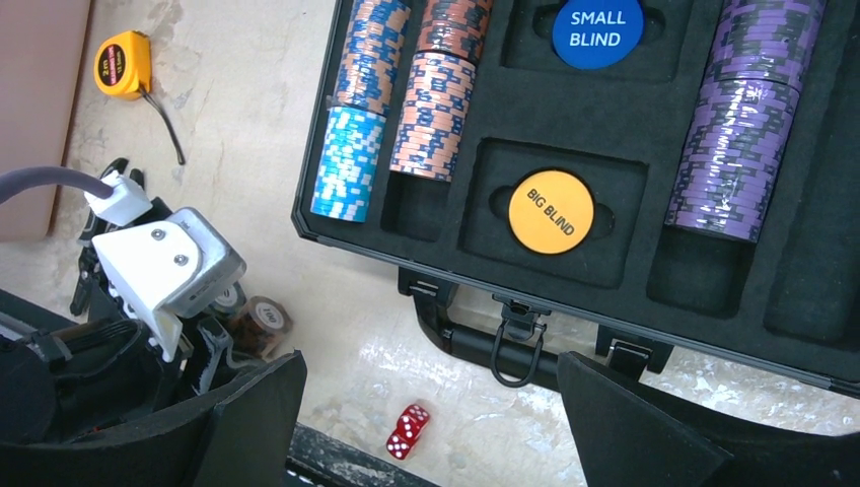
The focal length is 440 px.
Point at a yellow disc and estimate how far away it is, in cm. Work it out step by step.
Location: (551, 210)
Endpoints: (509, 212), (593, 212)
Size in the image = 593 − 509 = 84 px
Real size ≈ 4.8 cm
Depth = focal length × real size / size in the image = 440 × 4.8 / 84 = 25.1 cm
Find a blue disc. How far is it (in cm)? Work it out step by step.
Location: (598, 25)
Endpoints: (553, 34), (641, 34)
Size in the image = 641 − 553 = 88 px
Real size ≈ 4.7 cm
Depth = focal length × real size / size in the image = 440 × 4.7 / 88 = 23.5 cm
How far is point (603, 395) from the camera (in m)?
0.106
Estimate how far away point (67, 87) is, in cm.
45.4
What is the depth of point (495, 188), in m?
0.261
